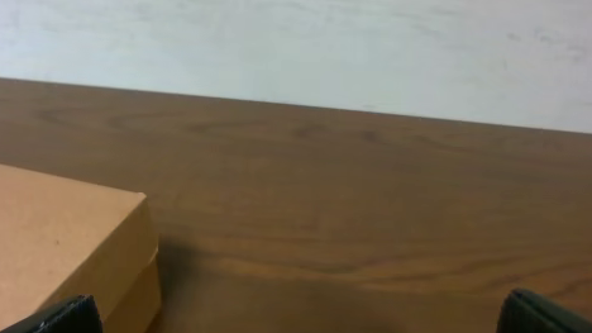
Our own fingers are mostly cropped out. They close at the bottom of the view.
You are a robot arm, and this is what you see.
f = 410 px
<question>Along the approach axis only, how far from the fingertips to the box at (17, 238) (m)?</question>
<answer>0.095 meters from the fingertips.</answer>
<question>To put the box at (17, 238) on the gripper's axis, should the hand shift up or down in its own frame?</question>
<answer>Move down.</answer>
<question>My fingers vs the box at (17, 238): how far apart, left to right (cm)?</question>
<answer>Just about 13.7 centimeters left.</answer>
